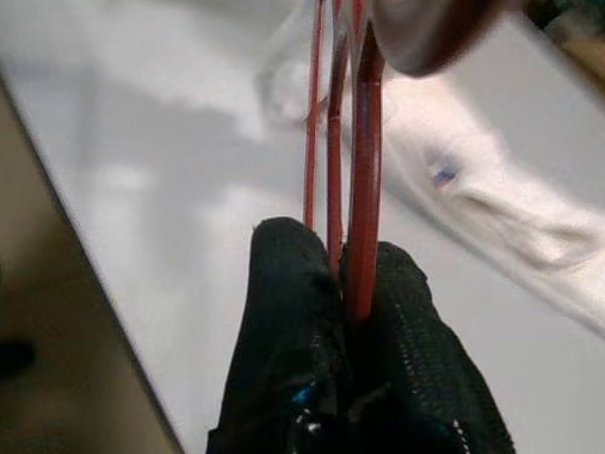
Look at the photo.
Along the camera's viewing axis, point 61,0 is 0.33 m out.
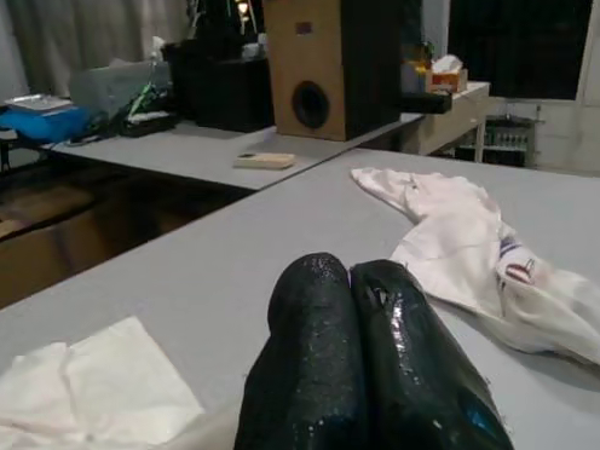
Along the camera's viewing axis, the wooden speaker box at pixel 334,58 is 1.03 m out.
